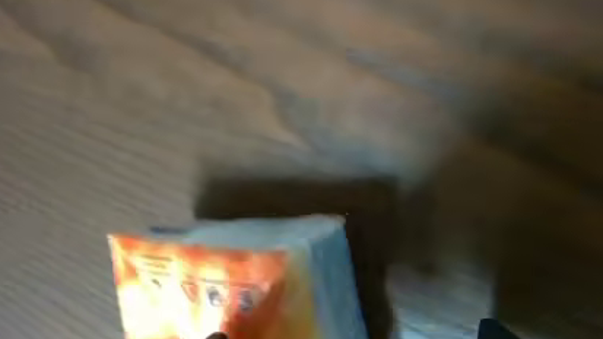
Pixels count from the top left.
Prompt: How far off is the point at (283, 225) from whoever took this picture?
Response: roughly 11 centimeters

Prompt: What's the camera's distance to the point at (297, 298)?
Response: roughly 9 centimeters

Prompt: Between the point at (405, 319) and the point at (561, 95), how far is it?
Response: roughly 6 centimeters

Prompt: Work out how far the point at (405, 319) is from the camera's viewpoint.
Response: roughly 11 centimeters

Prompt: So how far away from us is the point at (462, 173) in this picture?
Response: roughly 10 centimeters

